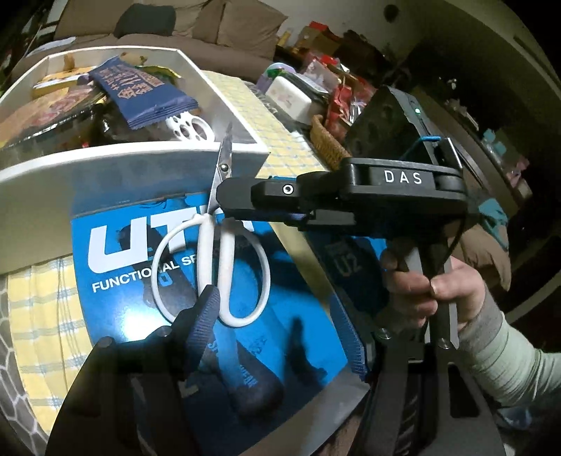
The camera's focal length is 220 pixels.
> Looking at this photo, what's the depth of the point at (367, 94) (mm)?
585 millimetres
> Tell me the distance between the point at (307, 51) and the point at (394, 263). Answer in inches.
89.3 inches
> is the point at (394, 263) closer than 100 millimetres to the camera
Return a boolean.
False
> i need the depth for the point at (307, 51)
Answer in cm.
152.1 centimetres
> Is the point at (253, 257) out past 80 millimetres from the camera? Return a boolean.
True
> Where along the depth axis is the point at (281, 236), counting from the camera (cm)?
19.4 centimetres
